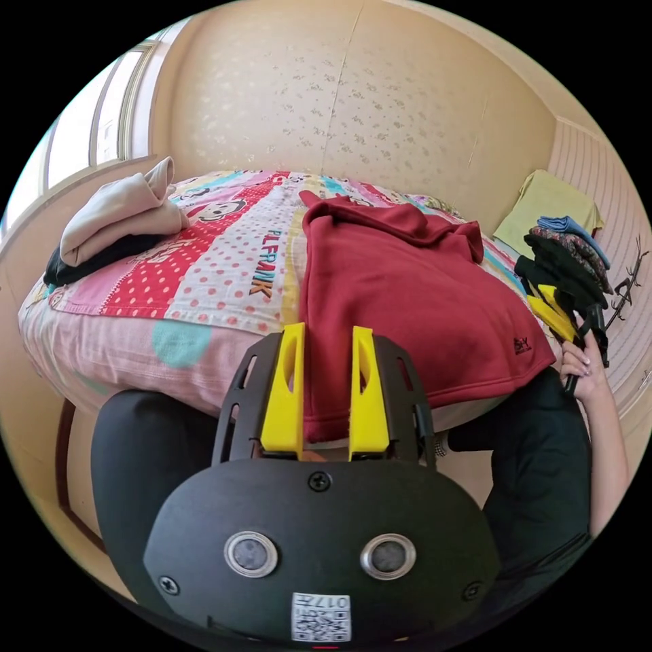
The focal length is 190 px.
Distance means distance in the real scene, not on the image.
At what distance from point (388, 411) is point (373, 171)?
1889 millimetres

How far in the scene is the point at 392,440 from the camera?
0.209 feet

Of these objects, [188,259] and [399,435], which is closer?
[399,435]

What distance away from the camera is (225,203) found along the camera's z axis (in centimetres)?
44.8

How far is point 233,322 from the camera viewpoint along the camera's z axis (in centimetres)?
16.7

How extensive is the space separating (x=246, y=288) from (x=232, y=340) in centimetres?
6.4

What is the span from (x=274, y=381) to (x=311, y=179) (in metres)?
1.363

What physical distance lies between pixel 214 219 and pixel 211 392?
415mm

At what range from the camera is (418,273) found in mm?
259

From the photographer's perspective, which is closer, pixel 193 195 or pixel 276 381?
pixel 276 381

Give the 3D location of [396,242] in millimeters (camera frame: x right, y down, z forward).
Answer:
(136, -182, 342)

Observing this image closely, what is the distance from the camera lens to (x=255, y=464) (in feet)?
0.161

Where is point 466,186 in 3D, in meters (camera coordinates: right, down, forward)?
(1.381, -1.471, 1.253)

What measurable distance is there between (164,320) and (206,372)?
75 mm

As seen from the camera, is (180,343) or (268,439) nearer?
(268,439)

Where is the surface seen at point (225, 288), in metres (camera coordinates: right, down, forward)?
(-0.112, -0.049, 0.188)

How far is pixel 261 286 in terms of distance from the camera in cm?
19.8

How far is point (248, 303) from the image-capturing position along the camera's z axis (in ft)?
0.593

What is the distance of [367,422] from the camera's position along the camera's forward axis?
70 mm

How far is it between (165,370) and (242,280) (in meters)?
0.126

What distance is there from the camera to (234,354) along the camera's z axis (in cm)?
15.9

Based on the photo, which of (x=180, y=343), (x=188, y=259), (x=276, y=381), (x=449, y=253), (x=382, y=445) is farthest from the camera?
(x=449, y=253)

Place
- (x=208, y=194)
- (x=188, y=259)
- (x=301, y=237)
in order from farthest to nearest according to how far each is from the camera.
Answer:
(x=208, y=194) → (x=301, y=237) → (x=188, y=259)
